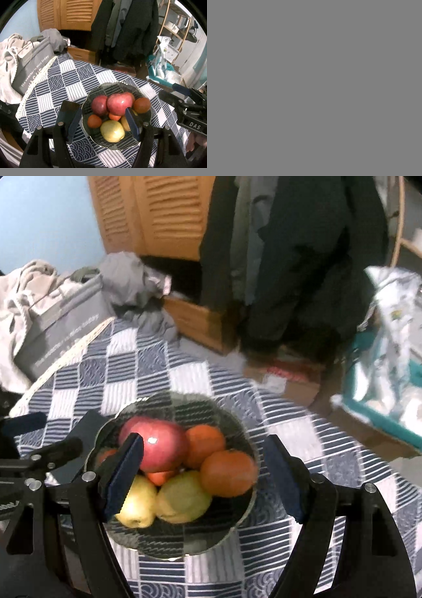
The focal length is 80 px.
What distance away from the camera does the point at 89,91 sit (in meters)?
0.321

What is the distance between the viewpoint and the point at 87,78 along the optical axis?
34.3 cm

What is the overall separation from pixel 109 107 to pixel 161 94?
14.2 cm

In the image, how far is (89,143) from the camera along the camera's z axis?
20.2 cm

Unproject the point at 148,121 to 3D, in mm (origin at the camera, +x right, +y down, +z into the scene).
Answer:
(159, 120, 229)

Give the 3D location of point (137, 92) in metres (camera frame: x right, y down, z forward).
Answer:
(0.134, 0.021, 0.289)

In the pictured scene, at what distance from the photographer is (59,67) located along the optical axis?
1.129 ft

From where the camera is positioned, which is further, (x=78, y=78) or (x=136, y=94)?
(x=78, y=78)

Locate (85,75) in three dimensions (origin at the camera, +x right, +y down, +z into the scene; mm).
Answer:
(-78, -54, 346)

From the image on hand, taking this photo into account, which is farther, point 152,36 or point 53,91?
point 152,36

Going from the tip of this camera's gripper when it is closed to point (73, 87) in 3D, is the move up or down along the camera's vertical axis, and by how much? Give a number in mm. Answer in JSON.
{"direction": "up", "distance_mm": 35}

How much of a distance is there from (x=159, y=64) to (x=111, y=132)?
56.8cm

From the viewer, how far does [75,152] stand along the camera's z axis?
0.176m

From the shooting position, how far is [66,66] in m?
0.349

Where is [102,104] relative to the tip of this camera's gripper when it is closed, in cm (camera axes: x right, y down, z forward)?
(-0.1, 1.6, 10.6)

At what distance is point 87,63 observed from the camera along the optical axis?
364 mm

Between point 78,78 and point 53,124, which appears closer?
point 53,124

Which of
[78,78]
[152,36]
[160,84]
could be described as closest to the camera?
[78,78]

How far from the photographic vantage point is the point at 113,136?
0.624 ft

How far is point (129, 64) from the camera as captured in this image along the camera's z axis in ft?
2.423

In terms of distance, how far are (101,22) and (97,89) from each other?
1.397 feet

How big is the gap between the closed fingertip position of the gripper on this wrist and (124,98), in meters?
0.091

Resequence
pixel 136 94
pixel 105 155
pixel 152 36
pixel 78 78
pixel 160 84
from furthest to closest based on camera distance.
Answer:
pixel 160 84 > pixel 152 36 > pixel 78 78 > pixel 136 94 > pixel 105 155

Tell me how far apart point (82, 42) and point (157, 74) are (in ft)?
2.552

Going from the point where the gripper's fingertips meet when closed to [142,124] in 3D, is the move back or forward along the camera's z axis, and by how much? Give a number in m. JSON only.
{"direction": "back", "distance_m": 0.058}

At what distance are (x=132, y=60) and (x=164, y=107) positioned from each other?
0.477 metres

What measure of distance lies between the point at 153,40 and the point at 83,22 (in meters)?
0.532
